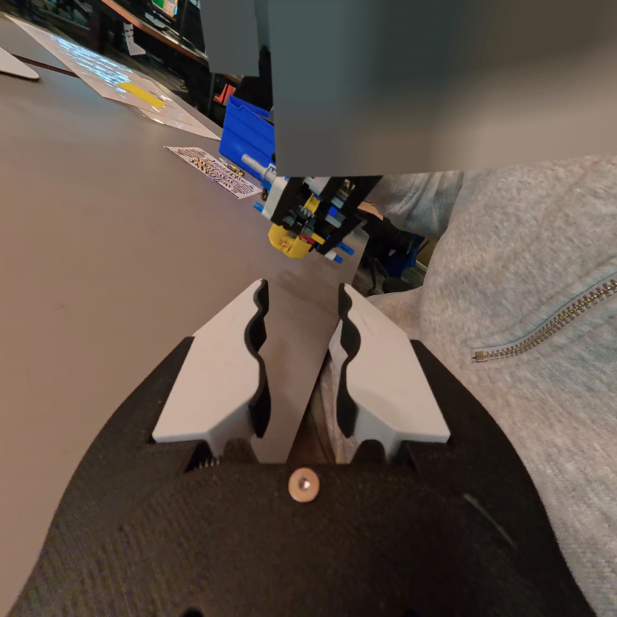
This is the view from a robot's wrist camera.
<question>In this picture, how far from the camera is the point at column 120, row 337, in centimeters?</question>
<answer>16.8</answer>
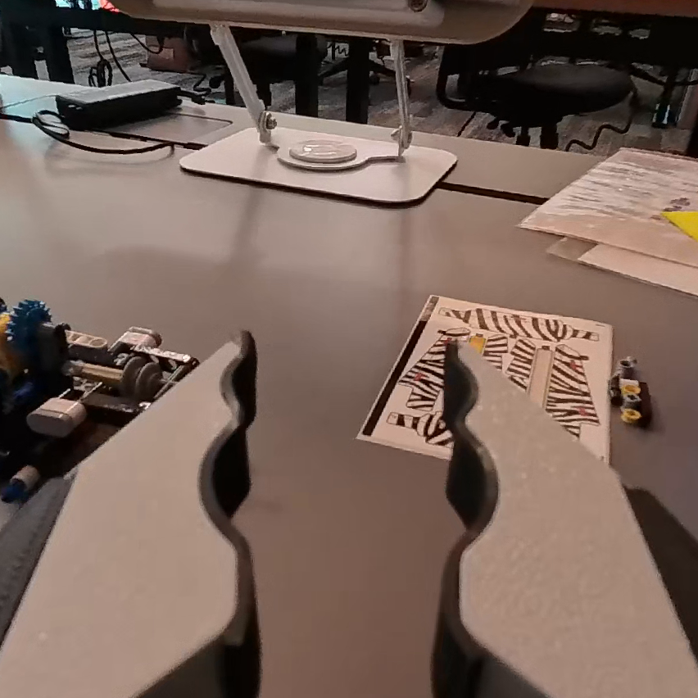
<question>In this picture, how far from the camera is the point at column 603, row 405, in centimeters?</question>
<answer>31.1</answer>
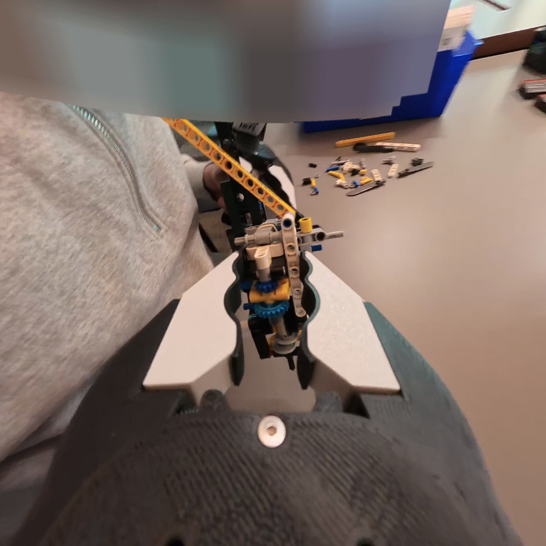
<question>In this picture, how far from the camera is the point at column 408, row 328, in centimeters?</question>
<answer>24.9</answer>
